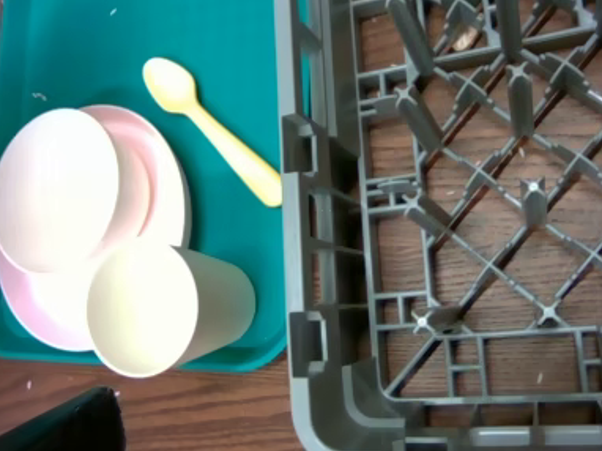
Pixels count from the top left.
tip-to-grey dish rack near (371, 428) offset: Right: 0.1 inches / down: 4.9 inches / forward: 4.6 inches.
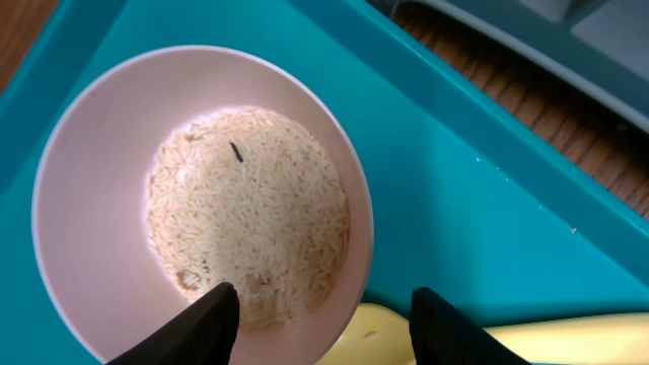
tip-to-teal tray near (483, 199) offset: Right: 2.8 inches / up: 0.1 inches / forward: 2.2 inches.
